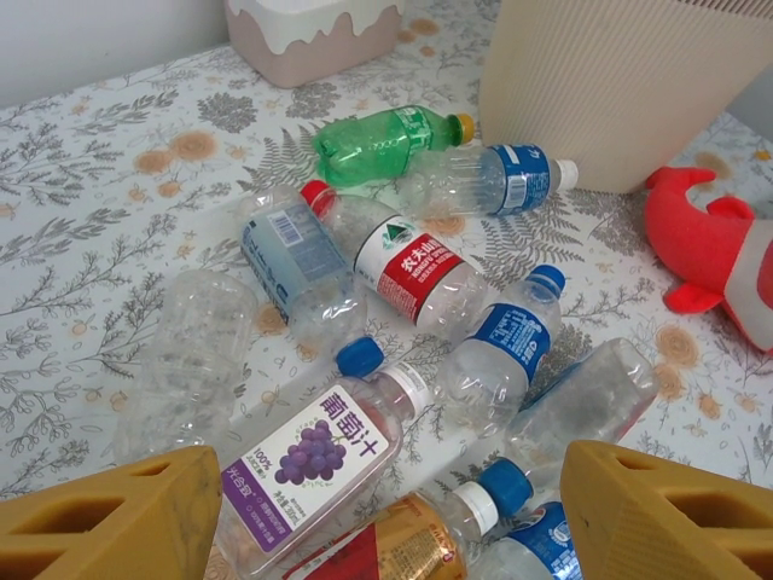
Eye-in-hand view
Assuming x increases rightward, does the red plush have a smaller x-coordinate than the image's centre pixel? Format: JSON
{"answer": "no"}
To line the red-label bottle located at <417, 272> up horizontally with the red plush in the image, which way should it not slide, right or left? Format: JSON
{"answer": "left"}
